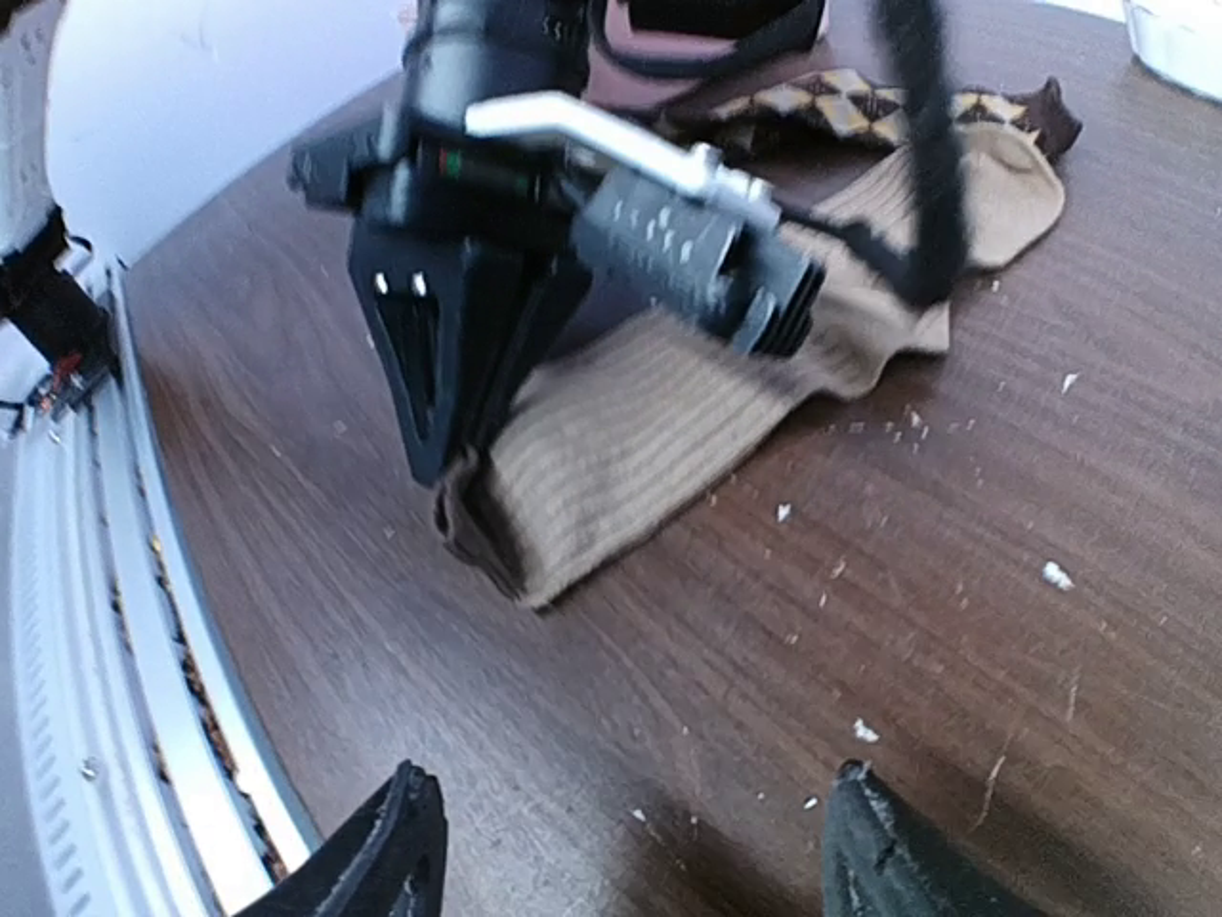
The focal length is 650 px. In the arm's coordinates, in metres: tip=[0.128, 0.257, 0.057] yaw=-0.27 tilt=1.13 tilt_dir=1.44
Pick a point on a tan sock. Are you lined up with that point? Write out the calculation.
Tan sock: pixel (724, 394)
Where the gripper would land, going straight down: (691, 831)
Error right in the picture ≈ 0.019 m
Error up in the picture ≈ 0.125 m
Picture right, in the arm's axes = (cos(yaw), sin(yaw)) = (cos(-0.27), sin(-0.27)) = (0.964, -0.267)
Picture up, in the arm's axes = (-sin(yaw), cos(yaw)) = (0.267, 0.964)
Move = error right × picture right + error up × picture up = 0.019 × (0.964, -0.267) + 0.125 × (0.267, 0.964) = (0.052, 0.115) m
New position = tip + move = (0.128, 0.257) + (0.052, 0.115) = (0.180, 0.372) m
Length of the move = √(0.052² + 0.115²) = 0.126 m
Lined up (within 0.02 m)? 0.126 ≥ 0.02, so no
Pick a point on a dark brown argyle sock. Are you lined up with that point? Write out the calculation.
Dark brown argyle sock: pixel (839, 102)
Where the gripper would land, going straight down: (691, 831)
Error right in the picture ≈ 0.103 m
Error up in the picture ≈ 0.289 m
Picture right, in the arm's axes = (cos(yaw), sin(yaw)) = (cos(-0.27), sin(-0.27)) = (0.964, -0.267)
Picture up, in the arm's axes = (-sin(yaw), cos(yaw)) = (0.267, 0.964)
Move = error right × picture right + error up × picture up = 0.103 × (0.964, -0.267) + 0.289 × (0.267, 0.964) = (0.176, 0.251) m
New position = tip + move = (0.128, 0.257) + (0.176, 0.251) = (0.304, 0.508) m
Length of the move = √(0.176² + 0.251²) = 0.307 m
Lined up (within 0.02 m)? 0.307 ≥ 0.02, so no
